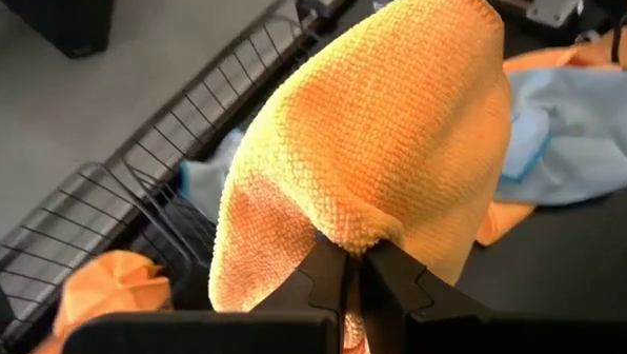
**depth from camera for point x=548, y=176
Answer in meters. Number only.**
0.38

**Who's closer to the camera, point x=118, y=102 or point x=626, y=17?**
point x=626, y=17

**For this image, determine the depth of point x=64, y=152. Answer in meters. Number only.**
1.80

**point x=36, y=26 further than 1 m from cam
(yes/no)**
yes

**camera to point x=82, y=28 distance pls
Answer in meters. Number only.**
1.92

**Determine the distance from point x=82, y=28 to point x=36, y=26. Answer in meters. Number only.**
0.22

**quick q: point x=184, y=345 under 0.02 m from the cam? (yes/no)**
no

